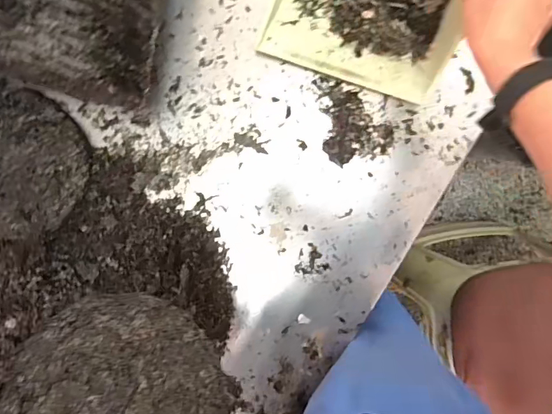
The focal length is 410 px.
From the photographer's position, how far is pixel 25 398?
318 mm

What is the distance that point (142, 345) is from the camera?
365 mm

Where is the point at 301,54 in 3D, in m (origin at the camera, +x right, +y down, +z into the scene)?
(0.027, -0.188, 0.544)

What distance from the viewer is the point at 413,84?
0.560 m

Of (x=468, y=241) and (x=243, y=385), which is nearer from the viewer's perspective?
(x=243, y=385)

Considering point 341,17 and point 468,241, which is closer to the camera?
point 341,17

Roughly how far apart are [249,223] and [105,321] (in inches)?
10.03

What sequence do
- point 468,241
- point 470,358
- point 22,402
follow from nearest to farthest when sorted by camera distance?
point 22,402 < point 470,358 < point 468,241

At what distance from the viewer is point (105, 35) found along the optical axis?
38.2cm

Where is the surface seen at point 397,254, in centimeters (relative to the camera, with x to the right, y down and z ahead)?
(15.8, 6.7, 58.1)

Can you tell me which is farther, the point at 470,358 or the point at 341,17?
the point at 470,358

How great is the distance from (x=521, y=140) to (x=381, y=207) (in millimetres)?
197

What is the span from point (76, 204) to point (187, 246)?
0.167 m

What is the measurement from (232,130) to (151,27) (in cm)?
17.3

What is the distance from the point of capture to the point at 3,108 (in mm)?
533

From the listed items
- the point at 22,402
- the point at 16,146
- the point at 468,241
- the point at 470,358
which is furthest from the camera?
the point at 468,241

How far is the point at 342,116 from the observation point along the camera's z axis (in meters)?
0.562

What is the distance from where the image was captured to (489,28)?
409mm

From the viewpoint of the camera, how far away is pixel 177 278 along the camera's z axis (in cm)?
54.9

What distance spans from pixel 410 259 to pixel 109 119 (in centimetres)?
74.8

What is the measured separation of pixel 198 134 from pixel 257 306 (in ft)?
0.836

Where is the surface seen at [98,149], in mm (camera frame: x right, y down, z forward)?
(-252, -81, 556)

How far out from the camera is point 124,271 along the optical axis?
540 mm
